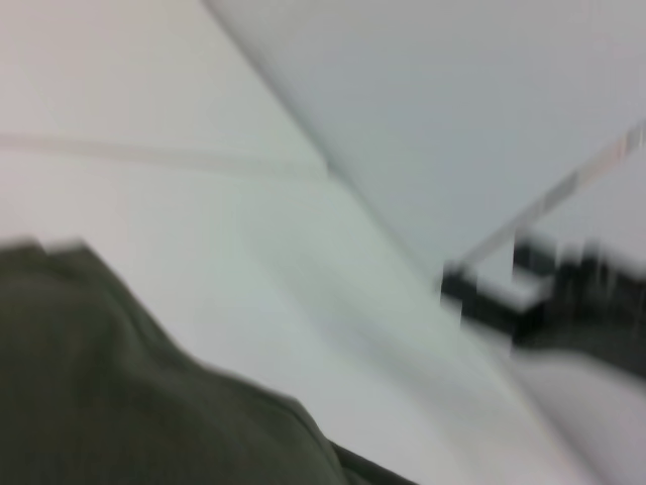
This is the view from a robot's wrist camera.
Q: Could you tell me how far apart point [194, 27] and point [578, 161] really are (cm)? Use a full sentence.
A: Measured point to point, point [194, 27] and point [578, 161] are 46 cm apart.
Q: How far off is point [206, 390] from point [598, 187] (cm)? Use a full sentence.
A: The actual distance between point [598, 187] and point [206, 390] is close to 48 cm.
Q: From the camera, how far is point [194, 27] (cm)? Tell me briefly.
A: Along the camera's viewing axis, point [194, 27] is 74 cm out.
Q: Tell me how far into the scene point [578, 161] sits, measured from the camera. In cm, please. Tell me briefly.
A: The picture puts point [578, 161] at a depth of 64 cm.
